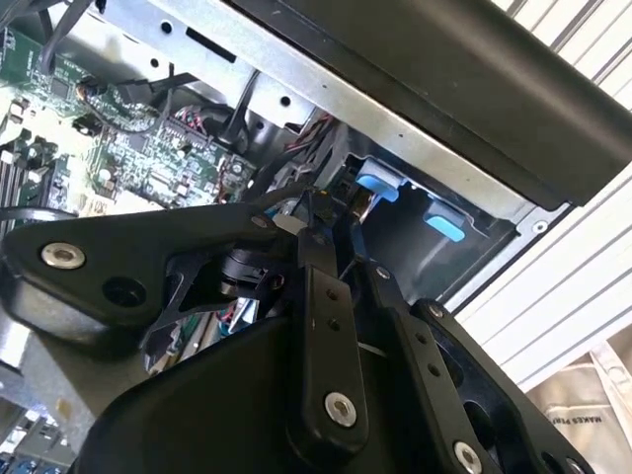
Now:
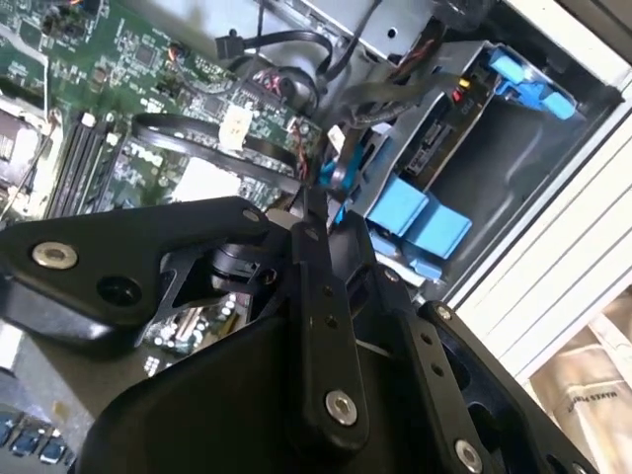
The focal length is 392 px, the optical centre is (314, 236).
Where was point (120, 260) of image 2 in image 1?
on the gripper
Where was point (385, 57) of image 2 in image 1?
[281, 126]
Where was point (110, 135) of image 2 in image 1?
[31, 173]
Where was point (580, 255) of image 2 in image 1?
[560, 300]
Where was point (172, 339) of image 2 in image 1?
hidden
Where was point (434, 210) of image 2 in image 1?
hidden
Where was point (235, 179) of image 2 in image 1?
hidden
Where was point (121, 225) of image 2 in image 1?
on the gripper
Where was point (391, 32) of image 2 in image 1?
[285, 99]
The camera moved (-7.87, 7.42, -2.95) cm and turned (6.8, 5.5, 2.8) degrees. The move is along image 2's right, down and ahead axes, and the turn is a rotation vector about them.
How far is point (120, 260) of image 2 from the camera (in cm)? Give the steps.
In image 1: it moves with the camera, so can't triangulate
Estimated depth ≈ 7.3 cm
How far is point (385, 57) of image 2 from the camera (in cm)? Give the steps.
In image 1: (281, 126)
Lens distortion: small
Corrected for the turn = (281, 126) rotated by (-6.8, -5.5, -2.8) degrees = (240, 176)
Disparity in x = 240 − 385 = -145 px
Pixels from centre = 240 − 314 = -74 px
Depth = (focal length × move right − pixels from centre × move ahead) / disparity = (392 × (-7.87) − (-74) × (-2.95)) / (-145) = (-3085.04 − 218.3) / (-145) = -3303.34 / (-145) = 22.8 cm
